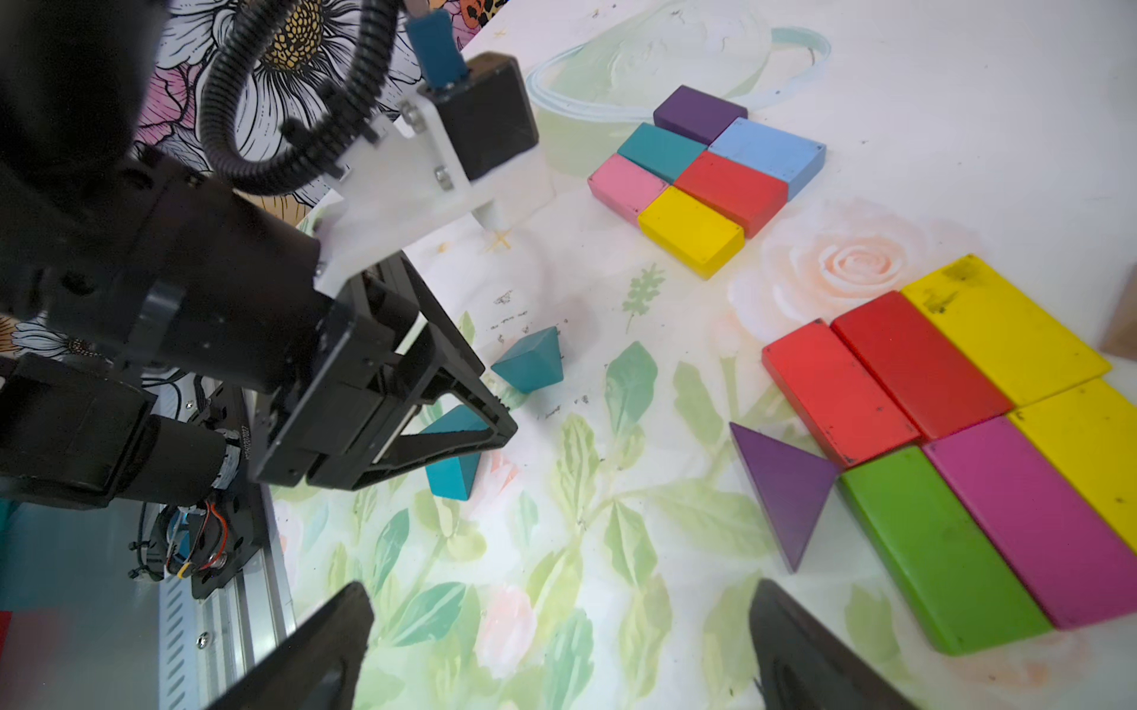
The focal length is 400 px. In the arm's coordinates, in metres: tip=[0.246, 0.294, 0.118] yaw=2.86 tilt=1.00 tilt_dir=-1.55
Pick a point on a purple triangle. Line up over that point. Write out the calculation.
Purple triangle: pixel (783, 486)
Spot straight below the gripper: (660, 595)
Gap right in the image ≈ 0.057 m
Gap up in the image ≈ 0.035 m
Image right, in the arm's axes = (cos(yaw), sin(yaw)) = (cos(2.86), sin(2.86)) = (-0.961, 0.278)
Image up, in the arm's axes = (-sin(yaw), cos(yaw)) = (-0.278, -0.961)
Move = gap right · image right + gap up · image up = 0.057 · (-0.961, 0.278) + 0.035 · (-0.278, -0.961) = (-0.065, -0.018) m
Goal = tip + move = (0.246, 0.294) + (-0.065, -0.018) = (0.181, 0.276) m
Length of the move = √((-0.065)² + (-0.018)²) = 0.067 m
Lined up before moving (within 0.02 m)? 0.067 ≥ 0.02, so no
